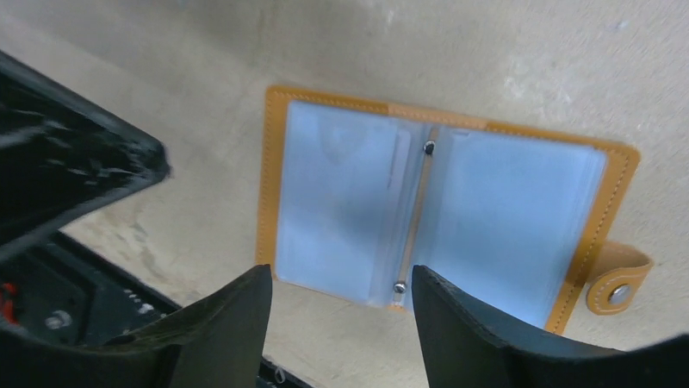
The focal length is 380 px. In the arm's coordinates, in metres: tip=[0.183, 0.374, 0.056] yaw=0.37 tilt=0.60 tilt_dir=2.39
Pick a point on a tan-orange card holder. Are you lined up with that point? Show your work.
Tan-orange card holder: at (403, 185)
Where the gripper would land if lowered vertically: (363, 245)
Gap right in the picture ≈ 0.018 m
Gap up in the picture ≈ 0.030 m
Picture right, in the arm's axes = (cos(yaw), sin(yaw)) = (cos(0.37), sin(0.37)) = (0.932, 0.362)
Picture up, in the arm's axes = (-sin(yaw), cos(yaw)) = (-0.362, 0.932)
Move = gap right · picture right + gap up · picture up = 0.018 · (0.932, 0.362) + 0.030 · (-0.362, 0.932) = (0.006, 0.034) m
New position = tip + move = (0.183, 0.374) + (0.006, 0.034) = (0.189, 0.408) m
Distance to move = √(0.006² + 0.034²) = 0.035 m
Lined up (within 0.02 m)? 0.035 ≥ 0.02, so no
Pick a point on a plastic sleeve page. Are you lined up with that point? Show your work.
Plastic sleeve page: at (514, 184)
Where the gripper would land if lowered vertically: (363, 245)
Gap right in the picture ≈ 0.066 m
Gap up in the picture ≈ 0.034 m
Picture right, in the arm's axes = (cos(yaw), sin(yaw)) = (cos(0.37), sin(0.37)) = (0.932, 0.362)
Picture up, in the arm's axes = (-sin(yaw), cos(yaw)) = (-0.362, 0.932)
Move = gap right · picture right + gap up · picture up = 0.066 · (0.932, 0.362) + 0.034 · (-0.362, 0.932) = (0.049, 0.056) m
New position = tip + move = (0.183, 0.374) + (0.049, 0.056) = (0.232, 0.430) m
Distance to move = √(0.049² + 0.056²) = 0.074 m
Lined up (within 0.02 m)? 0.074 ≥ 0.02, so no
